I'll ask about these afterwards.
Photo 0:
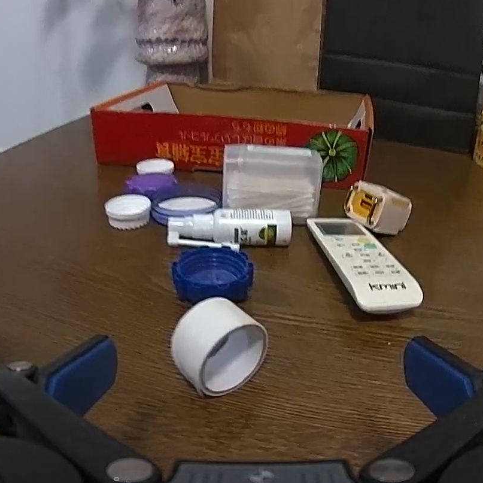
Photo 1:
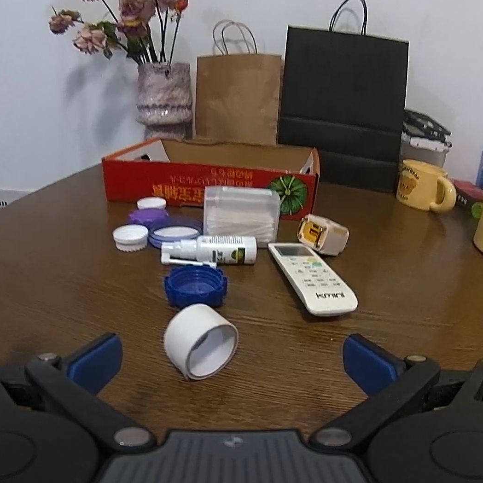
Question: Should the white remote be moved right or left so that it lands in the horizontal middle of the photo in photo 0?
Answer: Left.

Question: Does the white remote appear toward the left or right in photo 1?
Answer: Right.

